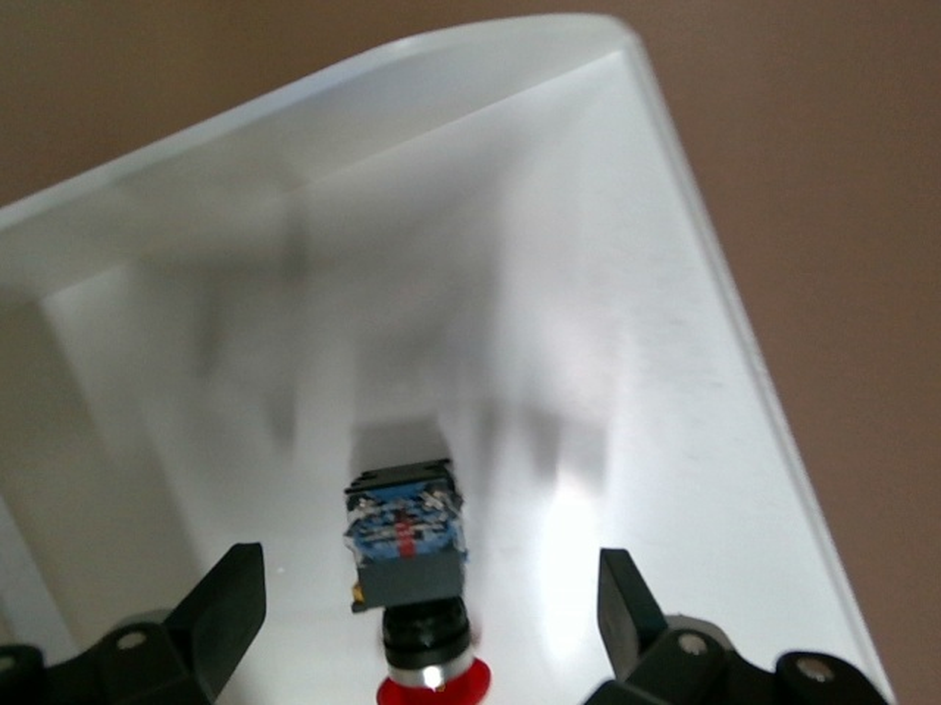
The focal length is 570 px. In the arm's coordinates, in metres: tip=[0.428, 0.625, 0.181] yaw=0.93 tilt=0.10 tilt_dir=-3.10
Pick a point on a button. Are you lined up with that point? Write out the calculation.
Button: at (430, 592)
Spot straight below the gripper: (446, 528)
Gap right in the picture ≈ -0.005 m
Gap up in the picture ≈ -0.021 m
Picture right, in the arm's axes = (cos(yaw), sin(yaw)) = (cos(0.93), sin(0.93)) = (0.598, 0.802)
Picture up, in the arm's axes = (-sin(yaw), cos(yaw)) = (-0.802, 0.598)
Move = gap right × picture right + gap up × picture up = -0.005 × (0.598, 0.802) + (-0.021) × (-0.802, 0.598) = (0.014, -0.017) m
New position = tip + move = (0.428, 0.625) + (0.014, -0.017) = (0.442, 0.608) m
Distance to move = √(0.014² + (-0.017)²) = 0.022 m
Lined up (within 0.02 m)? 0.022 ≥ 0.02, so no
